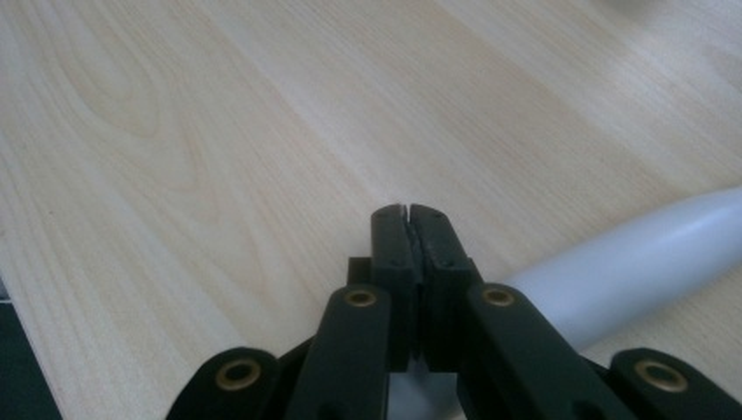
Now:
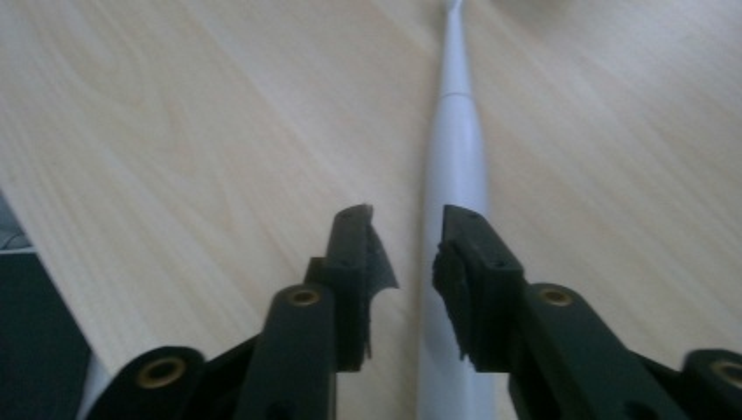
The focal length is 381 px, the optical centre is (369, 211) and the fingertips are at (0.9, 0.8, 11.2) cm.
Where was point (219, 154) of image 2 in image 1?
[248, 193]
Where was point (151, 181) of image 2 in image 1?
[164, 229]
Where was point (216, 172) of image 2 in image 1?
[244, 215]
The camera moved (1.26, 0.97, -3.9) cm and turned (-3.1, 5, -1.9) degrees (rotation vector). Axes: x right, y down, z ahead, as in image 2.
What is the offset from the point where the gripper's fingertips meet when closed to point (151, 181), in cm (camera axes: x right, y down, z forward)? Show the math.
Match in image 1: (164, 229)
Lens distortion: small
With the camera's turn undone = (164, 229) rotated by (3.1, -5, 1.9) degrees = (119, 201)
Shift in x = 119 - 151 = -32 px
Pixels from centre = 119 - 369 = -250 px
Depth = (focal length * move right - pixels from centre * move ahead) / shift = (381 * 1.26 - (-250) * (-3.9)) / (-32) = (480.06 - 975) / (-32) = -494.94 / (-32) = 15.5 cm
Right of the camera = (x - centre x) * depth / focal length = (151 - 369) * 15.5 / 381 = -8.9 cm
Down from the camera = (y - centre y) * depth / focal length = (181 - 211) * 15.5 / 381 = -1.2 cm
Offset = (right, down, depth) - fingertips = (-8.9, -1.2, 15.5) - (0.9, 0.8, 11.2) = (-9.8, -2.0, 4.3) cm
Between the fingers? no
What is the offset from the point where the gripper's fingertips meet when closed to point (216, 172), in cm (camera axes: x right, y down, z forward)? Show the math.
Match in image 1: (244, 215)
Lens distortion: small
With the camera's turn undone = (244, 215) rotated by (3.1, -5, 1.9) degrees = (206, 189)
Shift in y = 189 - 172 = 17 px
Pixels from centre = 189 - 211 = -22 px
Depth = (focal length * move down - pixels from centre * move ahead) / shift = (381 * 0.97 - (-22) * (-3.9)) / 17 = (369.57 - 85.8) / 17 = 283.77 / 17 = 16.7 cm
Right of the camera = (x - centre x) * depth / focal length = (216 - 369) * 16.7 / 381 = -6.7 cm
Down from the camera = (y - centre y) * depth / focal length = (172 - 211) * 16.7 / 381 = -1.7 cm
Offset = (right, down, depth) - fingertips = (-6.7, -1.7, 16.7) - (0.9, 0.8, 11.2) = (-7.6, -2.5, 5.5) cm
Between the fingers? no
